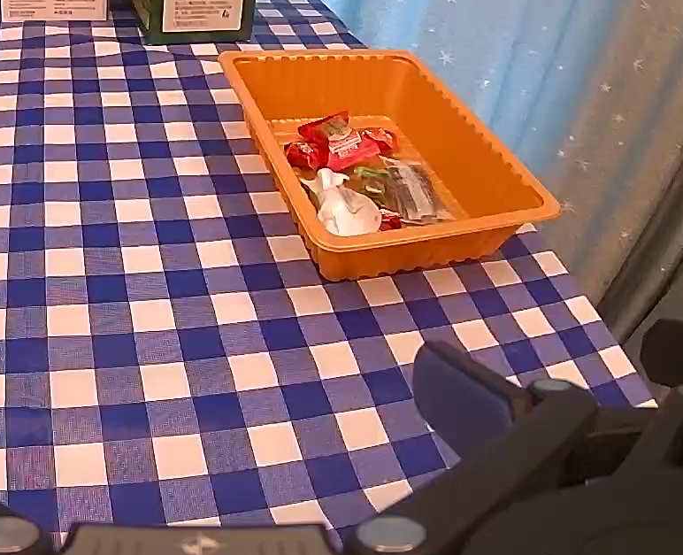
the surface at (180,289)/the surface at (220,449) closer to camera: surface at (220,449)
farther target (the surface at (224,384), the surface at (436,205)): surface at (436,205)
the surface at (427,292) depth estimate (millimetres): 503
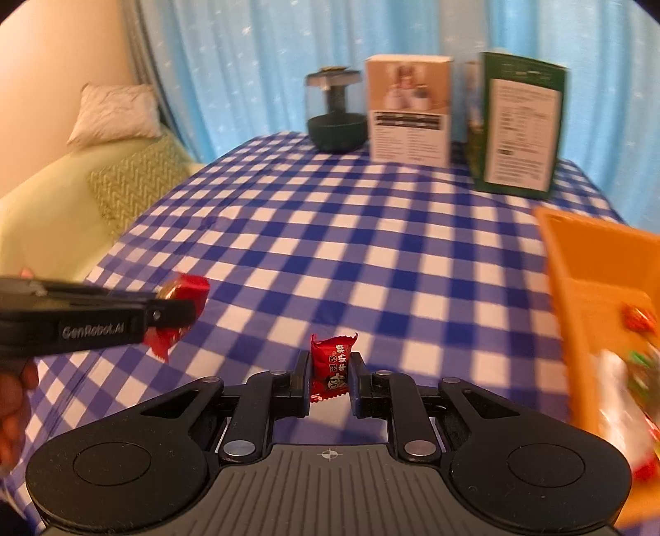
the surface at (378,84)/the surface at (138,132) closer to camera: surface at (378,84)
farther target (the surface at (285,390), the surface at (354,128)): surface at (354,128)
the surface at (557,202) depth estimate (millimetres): 355
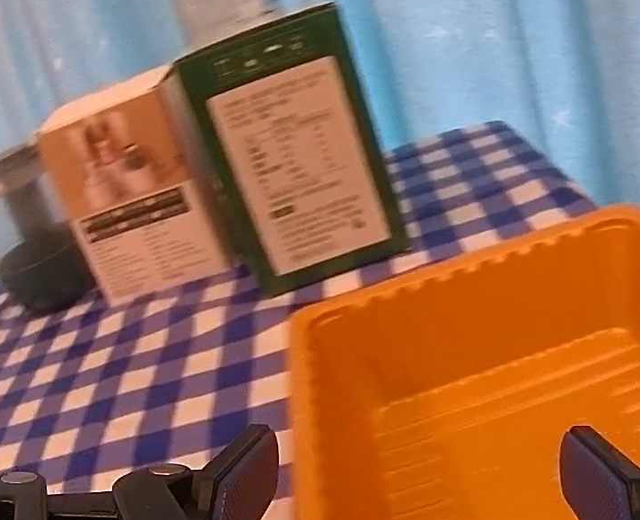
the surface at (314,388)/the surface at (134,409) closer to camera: surface at (314,388)
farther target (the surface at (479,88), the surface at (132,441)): surface at (479,88)
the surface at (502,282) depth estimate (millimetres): 369
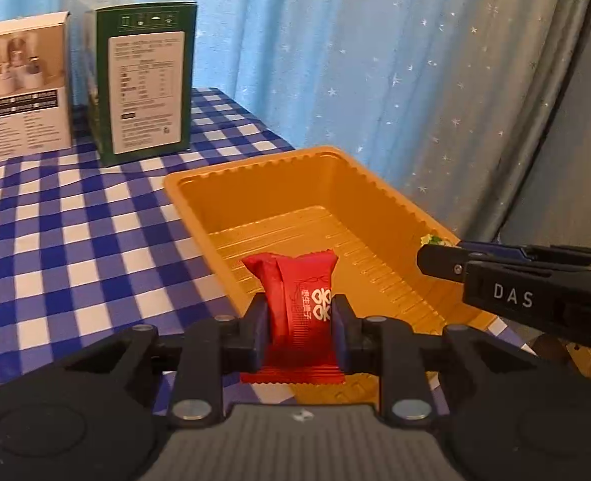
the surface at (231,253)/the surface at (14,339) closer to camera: surface at (14,339)
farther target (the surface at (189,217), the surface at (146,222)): surface at (146,222)
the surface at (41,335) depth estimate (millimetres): 247
